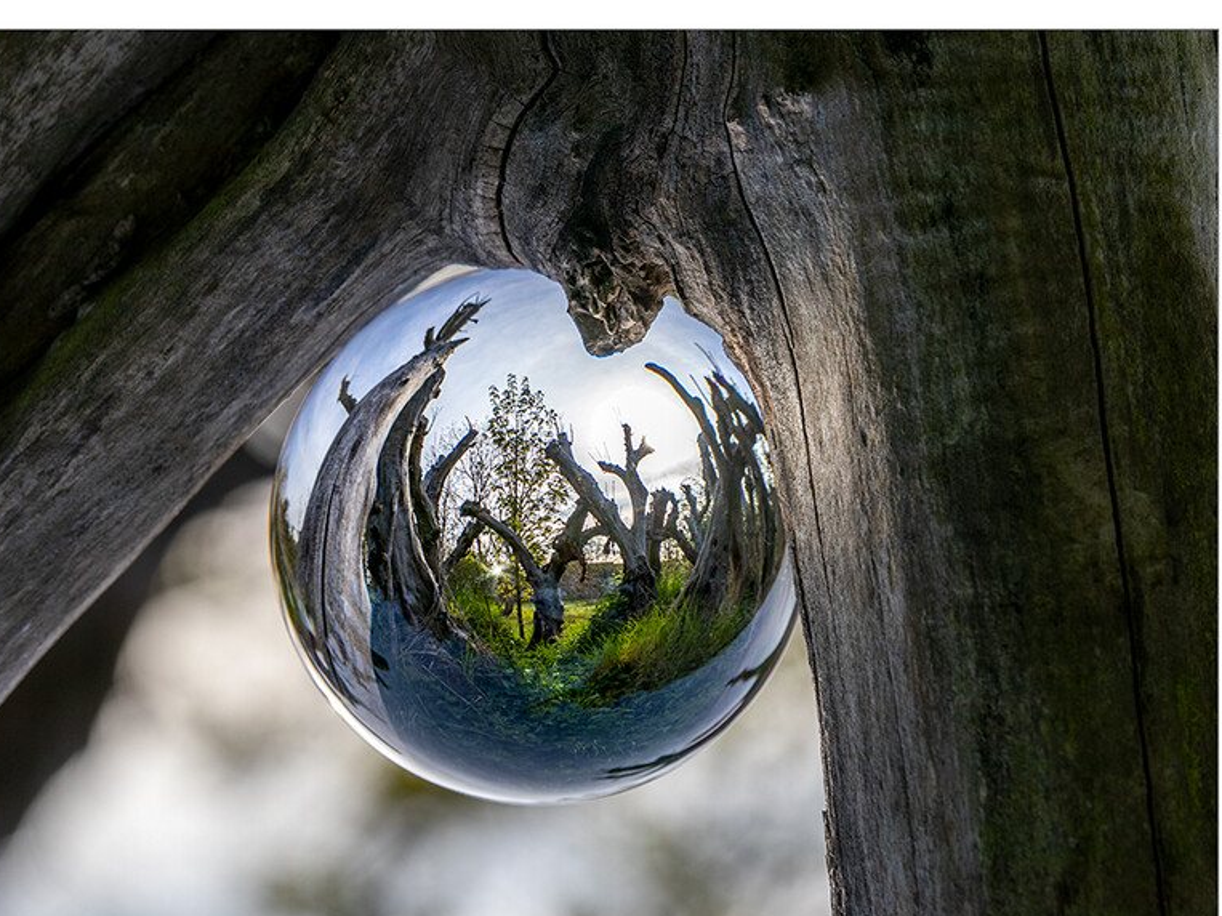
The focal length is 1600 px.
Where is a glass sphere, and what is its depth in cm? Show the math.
Location: (529, 540)
Edges: (332, 362), (726, 723)
Span in the image = sqrt((726 - 332)^2 + (723 - 362)^2) = 534 px
Physical span ≈ 8.0 cm
Distance from the camera = focal length * physical span / span in the image = 1600 * 8.0 / 534 = 24.0 cm
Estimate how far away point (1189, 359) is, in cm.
21.0
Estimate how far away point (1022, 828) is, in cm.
20.2
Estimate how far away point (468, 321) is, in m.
0.246
